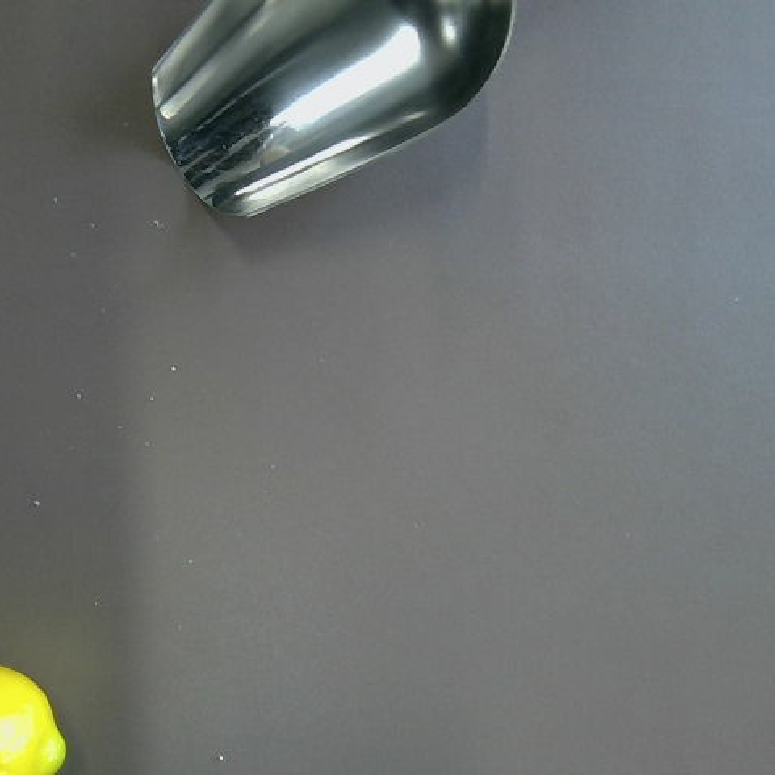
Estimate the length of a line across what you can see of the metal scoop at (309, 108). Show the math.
Physical size ≈ 12.2 cm
Endpoints: (155, 108), (460, 108)
Size in the image = 460 - 155 = 305 px
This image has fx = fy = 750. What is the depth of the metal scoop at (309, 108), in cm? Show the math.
Depth = focal length · physical size / size in the image = 750 · 12.2 / 305 = 30.0 cm
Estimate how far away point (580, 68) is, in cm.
32.2
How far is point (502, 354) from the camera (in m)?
0.33
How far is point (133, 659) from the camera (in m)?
0.34
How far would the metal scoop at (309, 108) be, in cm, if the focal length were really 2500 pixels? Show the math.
Depth = focal length · physical size / size in the image = 2500 · 12.2 / 305 = 100.0 cm
